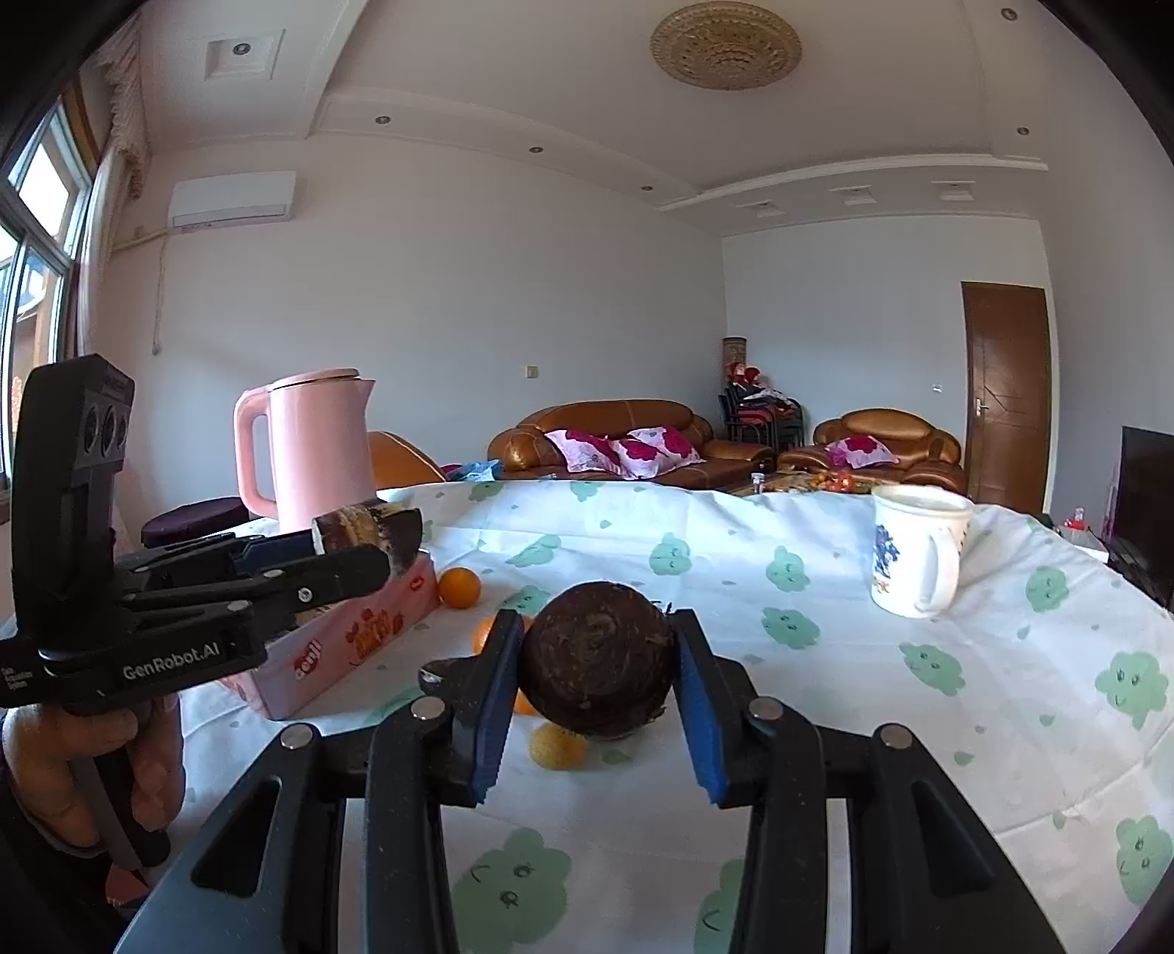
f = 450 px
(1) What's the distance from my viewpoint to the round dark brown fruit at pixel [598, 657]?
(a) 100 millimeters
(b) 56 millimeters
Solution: a
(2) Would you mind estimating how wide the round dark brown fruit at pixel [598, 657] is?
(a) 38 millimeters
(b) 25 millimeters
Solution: a
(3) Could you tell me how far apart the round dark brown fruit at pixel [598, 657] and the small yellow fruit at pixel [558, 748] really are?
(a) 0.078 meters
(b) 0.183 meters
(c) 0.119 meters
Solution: c
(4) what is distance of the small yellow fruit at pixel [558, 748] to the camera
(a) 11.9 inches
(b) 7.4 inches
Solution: b
